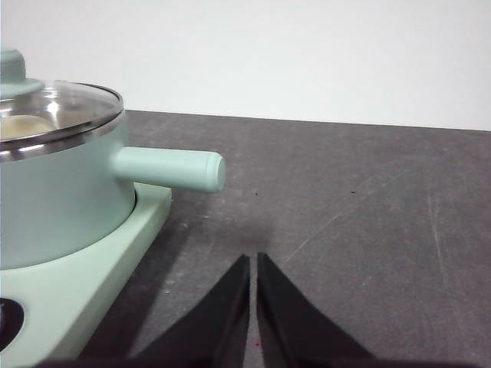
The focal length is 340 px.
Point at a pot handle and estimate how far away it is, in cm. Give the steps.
Pixel: (196, 170)
Edge pixels: (113, 162), (225, 173)
Apparent size = sqrt((225 - 113)^2 + (173 - 162)^2) = 113 px
Real size ≈ 8.4 cm
Distance from the camera = focal length * real size / apparent size = 340 * 8.4 / 113 = 25.3 cm
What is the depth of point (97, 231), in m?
0.266
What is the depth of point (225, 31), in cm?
66.2
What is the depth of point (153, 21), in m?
0.669
